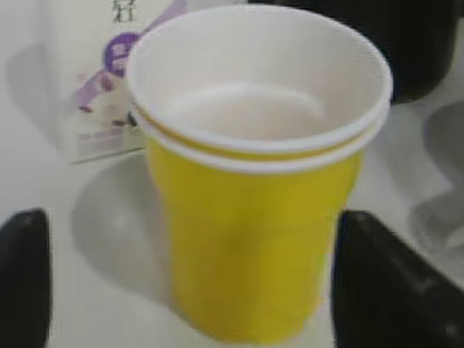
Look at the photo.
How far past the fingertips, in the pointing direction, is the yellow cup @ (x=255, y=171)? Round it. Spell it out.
four centimetres
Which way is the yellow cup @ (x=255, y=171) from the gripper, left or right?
right
